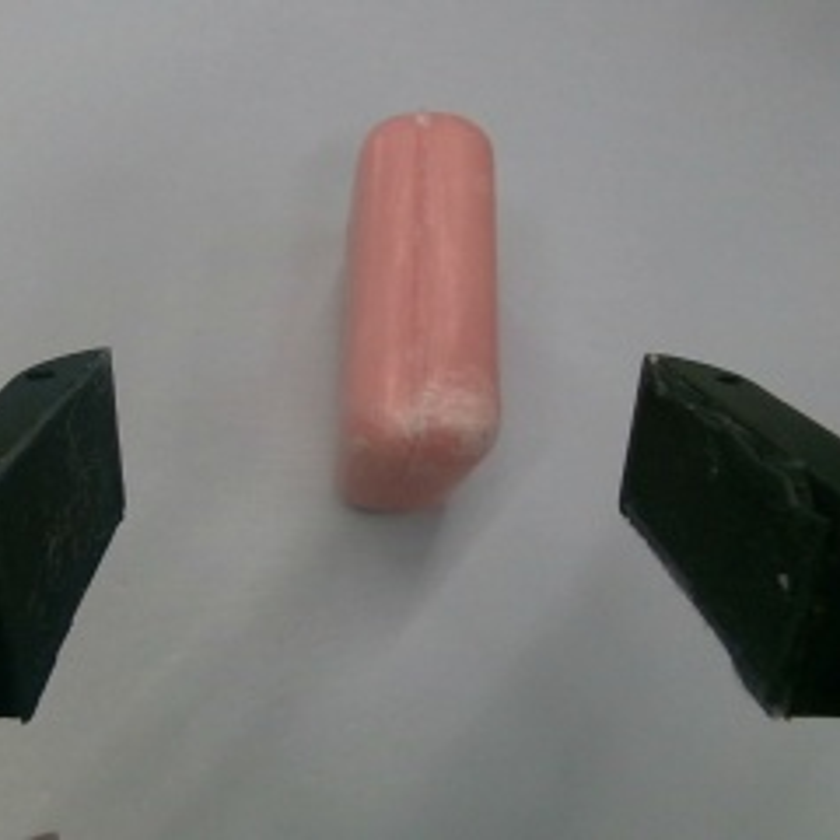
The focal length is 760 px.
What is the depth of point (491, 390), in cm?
14.0
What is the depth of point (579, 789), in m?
0.165
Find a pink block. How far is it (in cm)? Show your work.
Position in the image: (418, 309)
Edge pixels: (344, 313), (498, 313)
Apparent size = 498 − 344 = 154 px
Physical size ≈ 3.0 cm
Distance = focal length × physical size / apparent size = 760 × 3.0 / 154 = 14.8 cm
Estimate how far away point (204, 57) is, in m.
0.230
